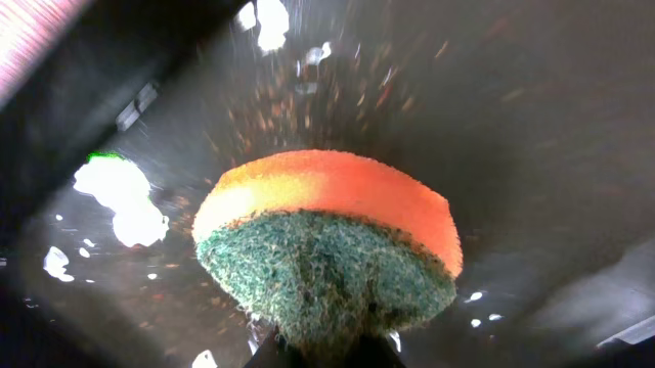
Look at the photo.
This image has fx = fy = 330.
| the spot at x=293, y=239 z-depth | 7.5 cm. |
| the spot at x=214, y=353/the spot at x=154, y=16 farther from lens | The spot at x=214, y=353. |
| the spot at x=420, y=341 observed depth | 12.2 cm. |
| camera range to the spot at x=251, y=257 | 8.1 cm. |
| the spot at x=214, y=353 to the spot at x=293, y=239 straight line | 8.3 cm. |
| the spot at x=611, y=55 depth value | 9.3 cm. |
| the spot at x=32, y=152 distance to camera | 9.2 cm. |
